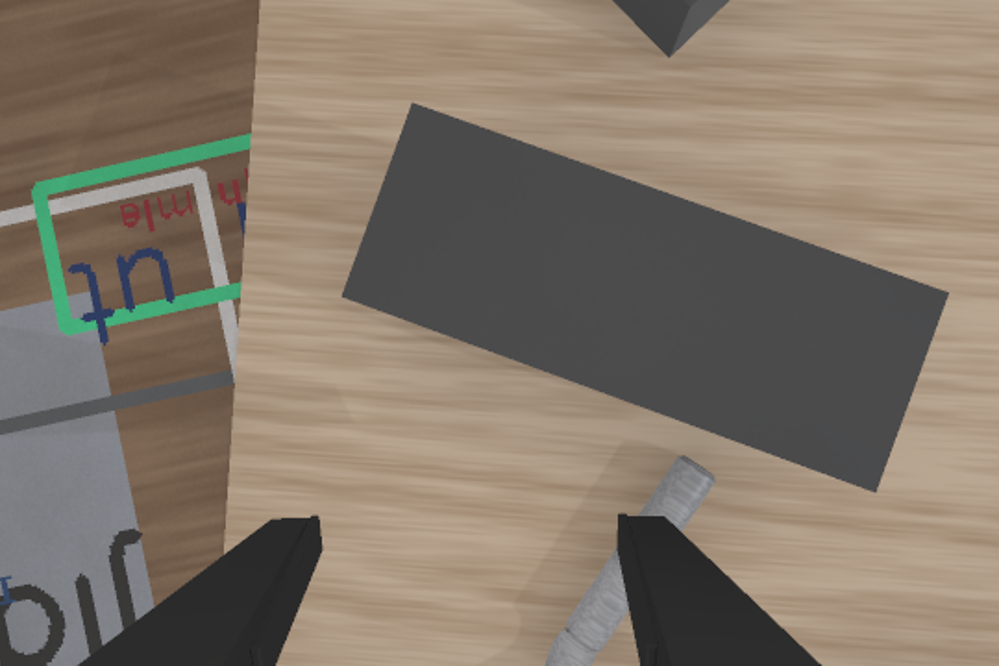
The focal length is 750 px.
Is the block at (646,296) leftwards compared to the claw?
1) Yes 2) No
2
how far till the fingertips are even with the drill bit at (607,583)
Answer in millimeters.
24 millimeters
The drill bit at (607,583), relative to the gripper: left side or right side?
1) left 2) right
2
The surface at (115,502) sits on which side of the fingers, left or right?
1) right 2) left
2
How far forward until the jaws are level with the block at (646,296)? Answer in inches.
0.4 inches
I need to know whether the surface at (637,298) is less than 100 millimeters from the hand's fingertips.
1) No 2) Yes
2
